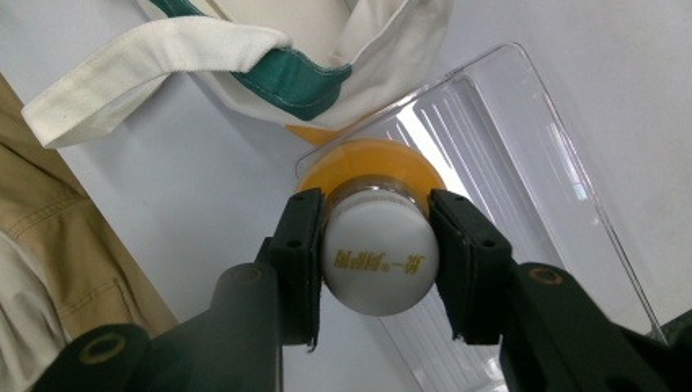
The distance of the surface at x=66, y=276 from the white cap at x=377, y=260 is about 406 mm.
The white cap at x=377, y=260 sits 86 mm from the camera.
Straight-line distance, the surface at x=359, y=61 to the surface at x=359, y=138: 127 mm.
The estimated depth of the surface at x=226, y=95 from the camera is 227 mm.
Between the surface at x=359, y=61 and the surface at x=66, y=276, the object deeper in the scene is the surface at x=66, y=276.
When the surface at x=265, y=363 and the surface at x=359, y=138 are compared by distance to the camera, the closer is the surface at x=265, y=363.
